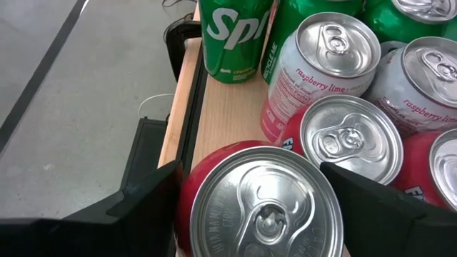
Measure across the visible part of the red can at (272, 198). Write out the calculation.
Physical size ≈ 5.7 cm
Opposite edges: (180, 199), (336, 198)
Size in pixels = √((336 - 180)² + (199 - 198)²) = 156 px
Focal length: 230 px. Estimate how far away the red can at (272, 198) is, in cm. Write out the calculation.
Distance = focal length · physical size / size in pixels = 230 · 5.7 / 156 = 8.4 cm
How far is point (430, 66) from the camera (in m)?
0.141
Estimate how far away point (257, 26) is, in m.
0.194
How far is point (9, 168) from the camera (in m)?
1.085
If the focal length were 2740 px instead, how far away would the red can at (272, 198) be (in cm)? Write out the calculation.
Distance = focal length · physical size / size in pixels = 2740 · 5.7 / 156 = 100.1 cm
